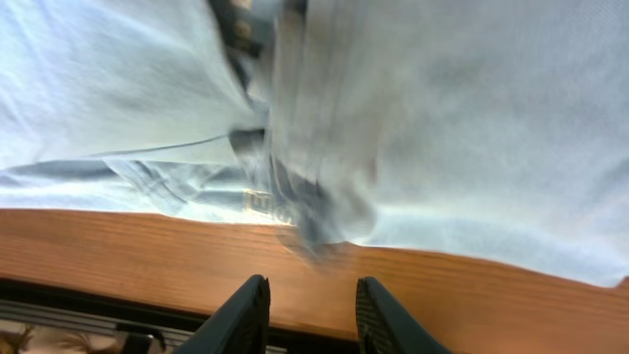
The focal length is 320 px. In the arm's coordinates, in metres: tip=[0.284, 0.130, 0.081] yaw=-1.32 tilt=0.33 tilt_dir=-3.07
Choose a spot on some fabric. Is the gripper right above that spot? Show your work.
Fabric: at (448, 144)
Going straight down, the gripper lands at: (323, 125)
Gap right in the picture ≈ 0.057 m
Gap up in the picture ≈ 0.003 m
Picture right, in the arm's axes = (cos(yaw), sin(yaw)) = (cos(-1.32), sin(-1.32)) = (0.248, -0.969)
Picture up, in the arm's axes = (-sin(yaw), cos(yaw)) = (0.969, 0.248)
Move = gap right × picture right + gap up × picture up = 0.057 × (0.248, -0.969) + 0.003 × (0.969, 0.248) = (0.017, -0.054) m
Goal = tip + move = (0.284, 0.130) + (0.017, -0.054) = (0.301, 0.076) m
Length of the move = √(0.017² + (-0.054)²) = 0.057 m
Lined up (within 0.02 m)? 0.057 ≥ 0.02, so no
